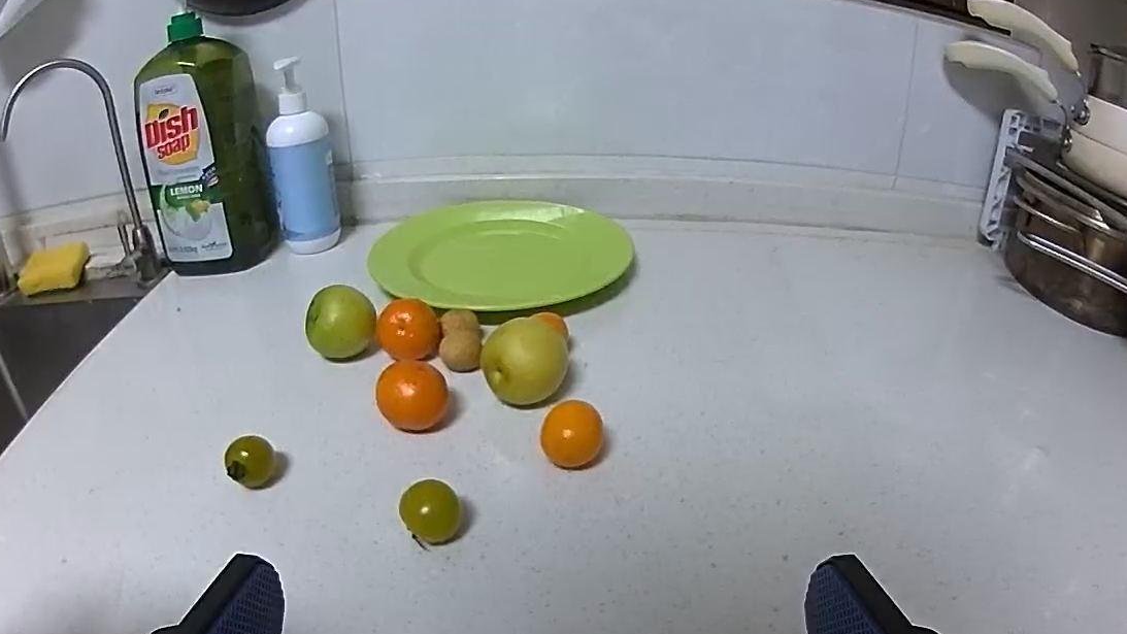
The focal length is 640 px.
**Question:** width of the yellow-green pear?
(A) 410 mm
(B) 50 mm
(C) 203 mm
(D) 101 mm
**Answer:** (B)

**Question:** Which object has the greater depth, the yellow-green pear or the empty green plate?
(A) the yellow-green pear
(B) the empty green plate
**Answer:** (B)

**Question:** Compute the depth of the green apple in camera coordinates.
(A) 398 mm
(B) 632 mm
(C) 1002 mm
(D) 1588 mm
**Answer:** (A)

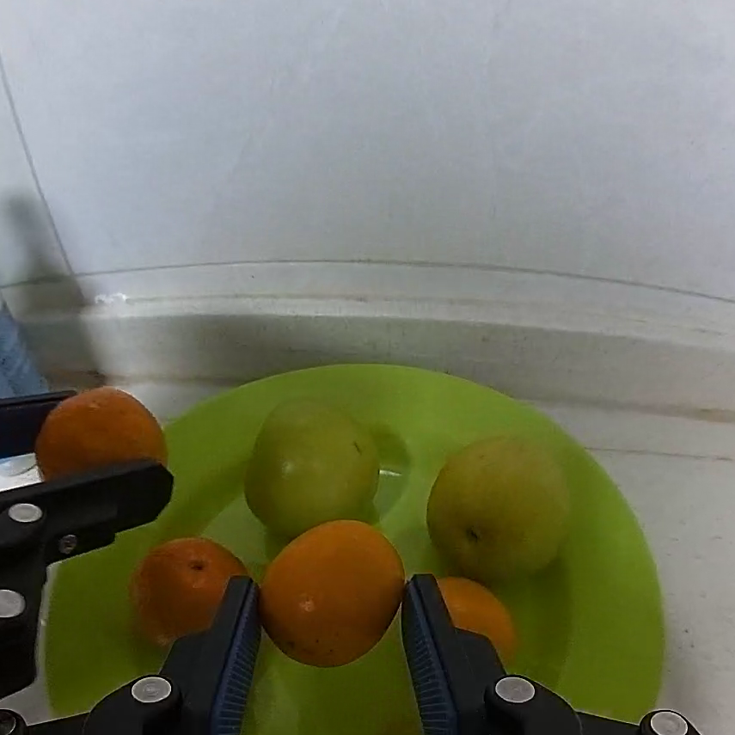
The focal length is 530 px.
**Question:** width of the smoother orange?
(A) 35 mm
(B) 21 mm
**Answer:** (A)

**Question:** Compute the depth of the smoother orange in camera coordinates.
(A) 109 mm
(B) 39 mm
(C) 66 mm
**Answer:** (A)

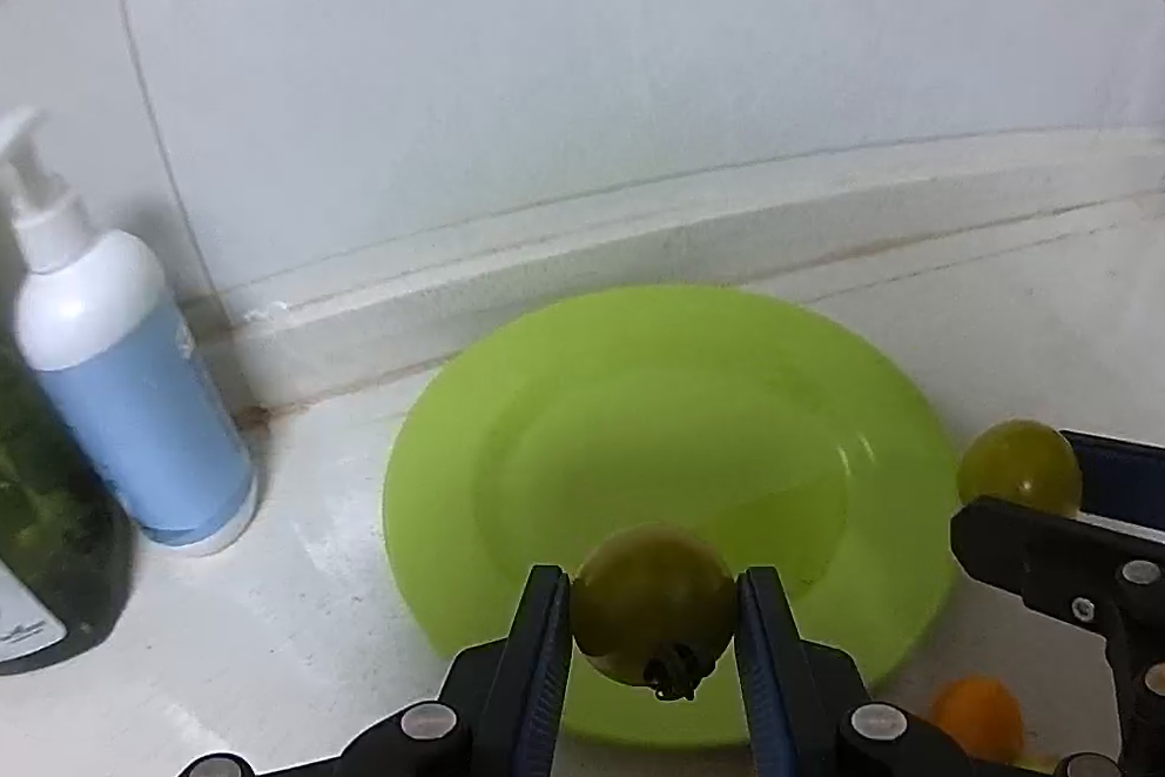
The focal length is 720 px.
**Question:** width of the small green fruit?
(A) 4 mm
(B) 8 mm
(C) 27 mm
(D) 15 mm
**Answer:** (C)

**Question:** Compute the depth of the white-and-blue pump bottle in camera coordinates.
(A) 189 mm
(B) 29 mm
(C) 54 mm
(D) 101 mm
**Answer:** (A)

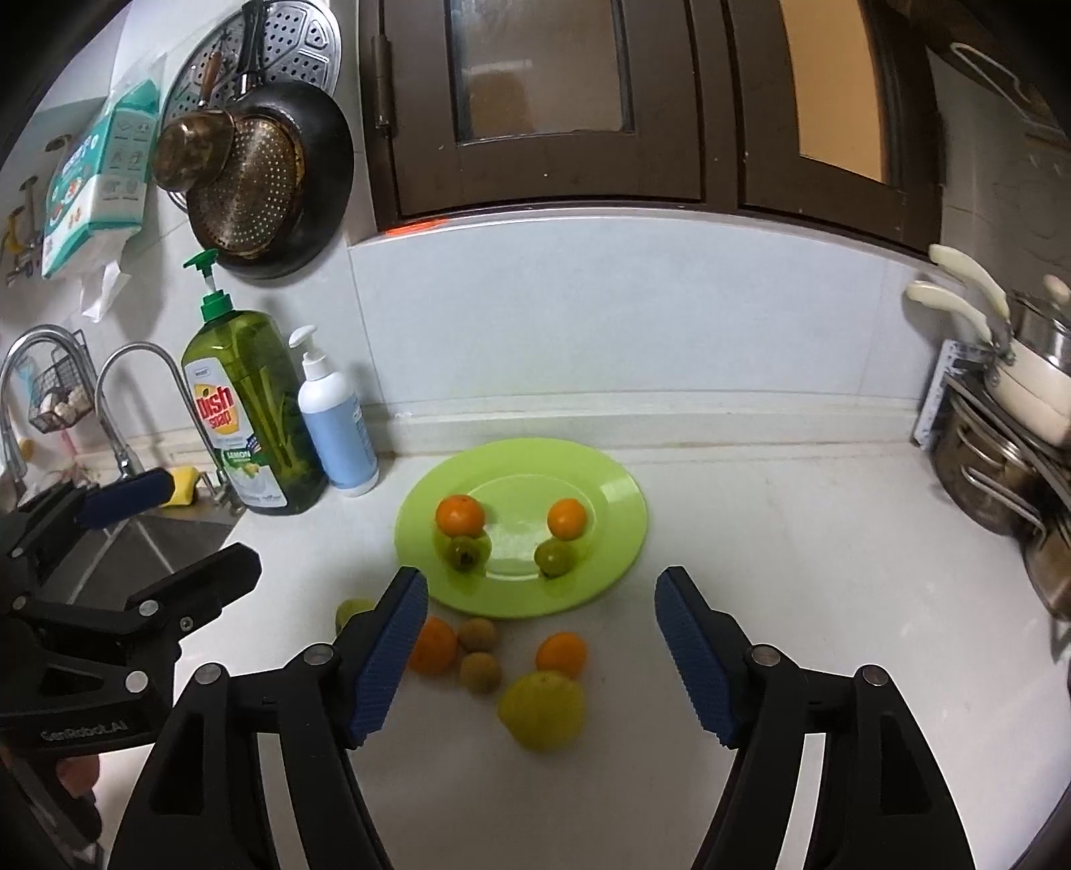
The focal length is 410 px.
**Question:** width of the lime green plate?
(A) 116 mm
(B) 219 mm
(C) 415 mm
(D) 61 mm
**Answer:** (B)

**Question:** Compute the depth of the white-blue pump bottle located at (335, 429) in camera coordinates.
(A) 117 mm
(B) 66 mm
(C) 367 mm
(D) 207 mm
**Answer:** (C)

